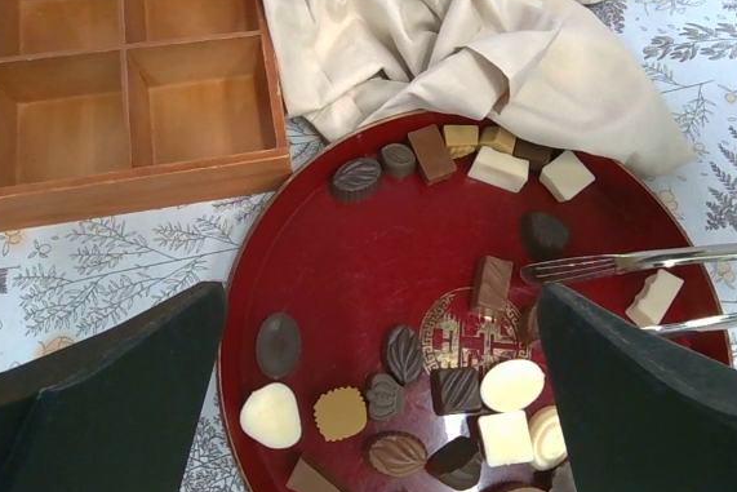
How far do I shift left or right to line up with the cloth at [426, 16]?
Answer:
right: 1.1 in
What distance lies between the red plate at [362, 266] and the tips of the gripper?
Answer:
7.7 in
From fingertips to the cream-white chocolate at [655, 298], what's the distance?
Answer:
10.0 in
